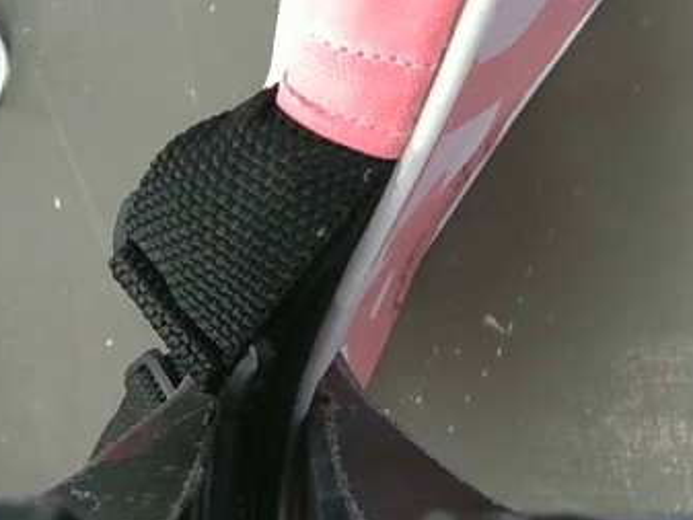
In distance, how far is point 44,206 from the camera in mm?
470

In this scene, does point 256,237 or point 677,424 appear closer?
point 256,237

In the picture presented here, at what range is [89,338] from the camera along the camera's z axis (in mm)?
457

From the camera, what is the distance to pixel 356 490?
0.263 ft

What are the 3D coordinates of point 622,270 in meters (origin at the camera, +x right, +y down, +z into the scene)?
(0.100, 0.004, 0.299)

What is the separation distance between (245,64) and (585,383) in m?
0.209

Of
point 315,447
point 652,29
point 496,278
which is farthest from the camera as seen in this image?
point 496,278

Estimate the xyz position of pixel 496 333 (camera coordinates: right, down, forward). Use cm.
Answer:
(5.9, 2.9, 32.6)

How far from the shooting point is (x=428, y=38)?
0.089 metres

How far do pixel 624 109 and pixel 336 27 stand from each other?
0.748 feet

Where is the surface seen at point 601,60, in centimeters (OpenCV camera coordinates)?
(9.2, -7.3, 29.6)

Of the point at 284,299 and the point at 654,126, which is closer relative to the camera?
the point at 284,299

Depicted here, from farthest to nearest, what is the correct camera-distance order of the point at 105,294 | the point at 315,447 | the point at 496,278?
the point at 105,294, the point at 496,278, the point at 315,447

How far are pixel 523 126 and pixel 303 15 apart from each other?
23.4 centimetres

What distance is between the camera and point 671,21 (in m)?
0.283

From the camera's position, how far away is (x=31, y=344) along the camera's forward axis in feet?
1.596

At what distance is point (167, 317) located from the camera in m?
0.099

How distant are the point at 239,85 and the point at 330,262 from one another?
11.87 inches

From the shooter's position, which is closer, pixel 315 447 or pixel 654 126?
pixel 315 447

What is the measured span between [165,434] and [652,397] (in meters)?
0.243

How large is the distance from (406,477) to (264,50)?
1.046 ft

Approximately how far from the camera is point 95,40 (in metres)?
0.436

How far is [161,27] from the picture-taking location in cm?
40.9
